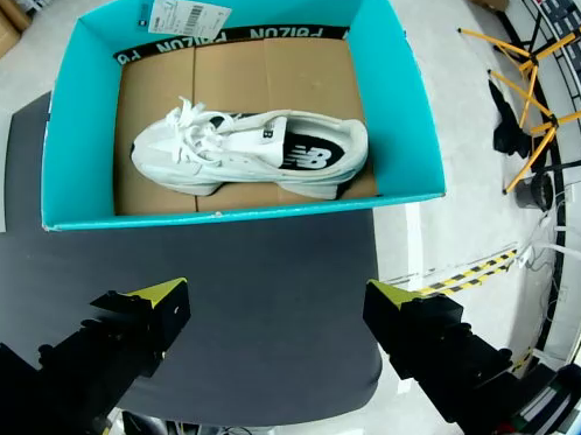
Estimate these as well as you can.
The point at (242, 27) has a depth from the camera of 281 mm.
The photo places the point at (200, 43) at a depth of 303 mm.
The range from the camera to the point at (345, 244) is 343 mm.
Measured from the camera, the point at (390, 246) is 1156 mm away.
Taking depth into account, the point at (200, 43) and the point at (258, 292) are 394 mm apart.
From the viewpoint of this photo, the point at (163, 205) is 314 mm away.
